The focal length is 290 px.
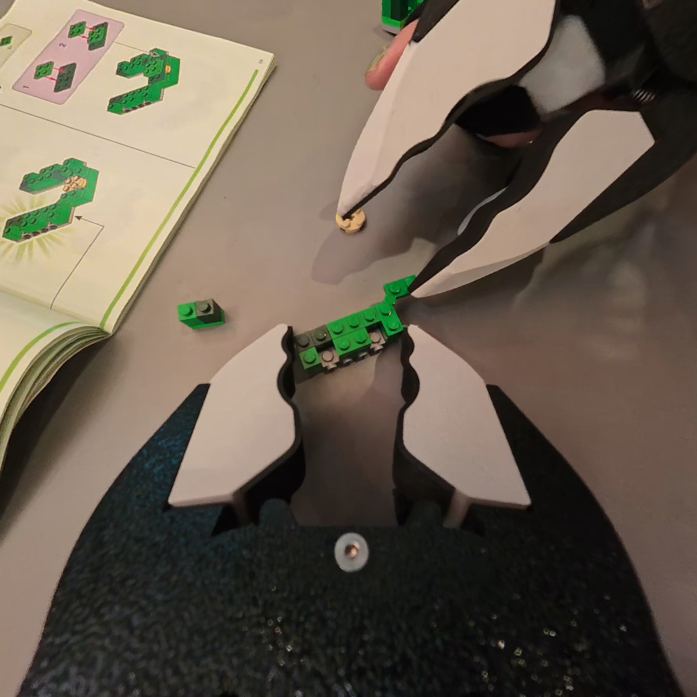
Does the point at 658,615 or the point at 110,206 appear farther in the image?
the point at 110,206

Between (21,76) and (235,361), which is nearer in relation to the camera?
(235,361)

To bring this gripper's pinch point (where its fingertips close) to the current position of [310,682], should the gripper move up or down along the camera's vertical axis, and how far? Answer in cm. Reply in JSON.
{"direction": "down", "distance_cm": 5.2}

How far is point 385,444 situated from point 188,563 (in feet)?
0.32

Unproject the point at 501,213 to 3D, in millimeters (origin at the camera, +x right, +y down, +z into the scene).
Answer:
(57, -51, 109)

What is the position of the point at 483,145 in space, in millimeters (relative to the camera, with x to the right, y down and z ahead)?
(83, -125, 180)

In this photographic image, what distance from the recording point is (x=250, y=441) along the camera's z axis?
0.07m

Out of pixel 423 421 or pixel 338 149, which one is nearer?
pixel 423 421

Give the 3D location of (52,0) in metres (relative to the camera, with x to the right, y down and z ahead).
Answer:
(-0.198, -0.232, 0.196)

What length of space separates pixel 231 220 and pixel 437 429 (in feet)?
0.50

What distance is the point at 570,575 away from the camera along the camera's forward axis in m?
0.05

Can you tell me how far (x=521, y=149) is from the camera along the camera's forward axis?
0.18 m

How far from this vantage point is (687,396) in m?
0.14

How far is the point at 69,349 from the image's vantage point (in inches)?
4.91

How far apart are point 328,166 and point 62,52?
0.19m

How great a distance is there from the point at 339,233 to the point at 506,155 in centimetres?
11.7

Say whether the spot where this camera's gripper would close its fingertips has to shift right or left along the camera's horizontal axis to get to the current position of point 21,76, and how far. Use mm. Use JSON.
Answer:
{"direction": "left", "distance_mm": 201}

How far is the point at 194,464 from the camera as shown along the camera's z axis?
6.8 centimetres

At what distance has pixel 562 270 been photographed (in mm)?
160

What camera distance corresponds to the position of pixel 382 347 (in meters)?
0.14

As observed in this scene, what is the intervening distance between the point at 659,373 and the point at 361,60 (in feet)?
0.84

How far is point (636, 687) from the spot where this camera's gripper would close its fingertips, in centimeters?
12.4

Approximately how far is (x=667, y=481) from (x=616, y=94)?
0.16 metres

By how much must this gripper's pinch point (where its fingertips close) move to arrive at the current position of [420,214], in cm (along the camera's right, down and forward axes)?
(4.1, -6.8, 2.3)

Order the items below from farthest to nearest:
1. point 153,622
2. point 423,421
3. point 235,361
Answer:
1. point 235,361
2. point 423,421
3. point 153,622

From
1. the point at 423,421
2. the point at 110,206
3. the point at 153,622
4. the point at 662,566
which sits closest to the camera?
the point at 153,622

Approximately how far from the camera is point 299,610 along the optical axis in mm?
43
